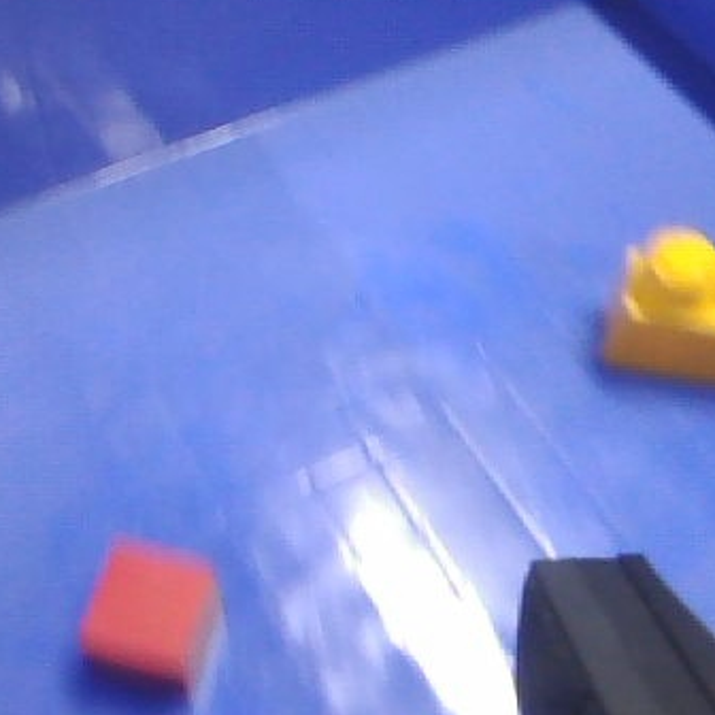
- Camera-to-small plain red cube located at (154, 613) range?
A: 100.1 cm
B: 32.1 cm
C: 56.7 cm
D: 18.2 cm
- B
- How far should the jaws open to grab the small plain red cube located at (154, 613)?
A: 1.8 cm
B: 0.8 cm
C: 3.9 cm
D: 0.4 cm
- C
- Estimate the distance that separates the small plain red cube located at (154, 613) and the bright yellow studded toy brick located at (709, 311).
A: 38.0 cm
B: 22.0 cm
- B
